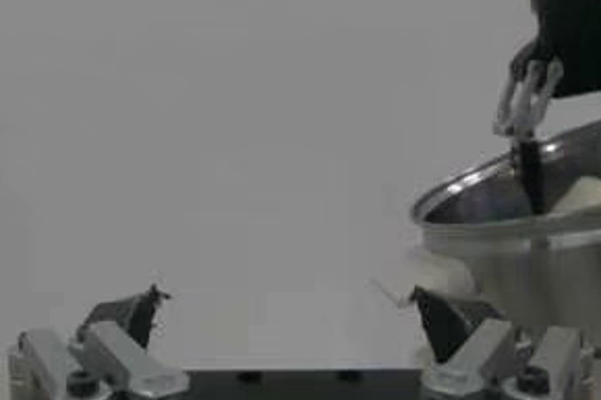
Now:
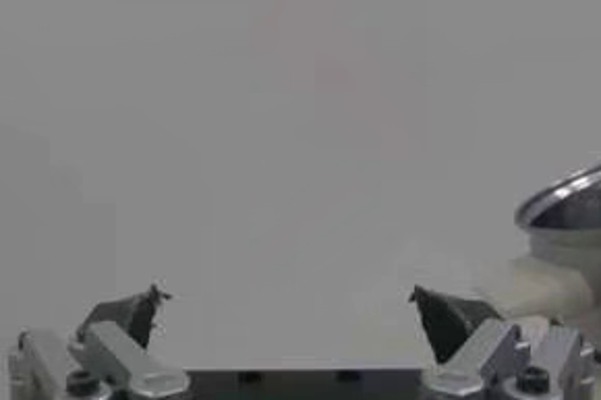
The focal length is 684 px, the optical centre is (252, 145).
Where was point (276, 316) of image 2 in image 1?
[194, 309]
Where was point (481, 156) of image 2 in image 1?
[391, 152]
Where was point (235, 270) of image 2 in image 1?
[153, 265]
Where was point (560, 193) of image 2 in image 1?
[453, 189]
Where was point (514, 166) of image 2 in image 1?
[422, 161]
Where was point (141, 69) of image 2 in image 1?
[58, 65]
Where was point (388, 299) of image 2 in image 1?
[303, 290]
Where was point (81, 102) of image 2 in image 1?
out of view
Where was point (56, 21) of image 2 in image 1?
out of view
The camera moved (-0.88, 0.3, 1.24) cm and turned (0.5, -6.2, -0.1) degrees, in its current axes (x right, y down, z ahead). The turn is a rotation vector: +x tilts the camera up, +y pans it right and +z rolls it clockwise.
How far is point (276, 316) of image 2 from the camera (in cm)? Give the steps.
Match in image 1: (194, 309)
Lens distortion: small
With the camera's turn undone = (194, 309) rotated by (-0.5, 6.2, 0.1) degrees = (268, 315)
Disparity in x = 268 - 276 = -8 px, too small to triangulate
Depth by eye ~ 71.4 cm
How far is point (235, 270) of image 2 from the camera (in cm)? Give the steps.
Match in image 1: (153, 265)
Lens distortion: small
With the camera's turn undone = (153, 265) rotated by (-0.5, 6.2, 0.1) degrees = (227, 270)
Disparity in x = 227 - 235 = -8 px, too small to triangulate
Depth by eye ~ 71.1 cm
